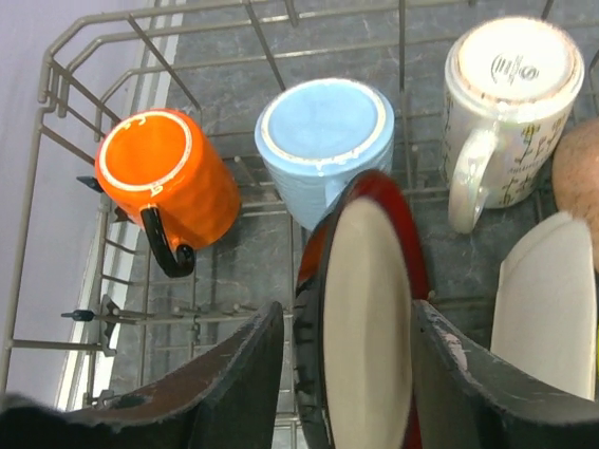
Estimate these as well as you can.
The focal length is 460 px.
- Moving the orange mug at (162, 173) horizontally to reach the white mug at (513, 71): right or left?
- Right.
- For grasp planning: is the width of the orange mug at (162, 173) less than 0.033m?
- Nope.
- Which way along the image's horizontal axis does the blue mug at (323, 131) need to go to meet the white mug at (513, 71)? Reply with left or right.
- Right.
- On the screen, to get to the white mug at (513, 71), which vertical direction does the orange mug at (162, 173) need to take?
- Up.
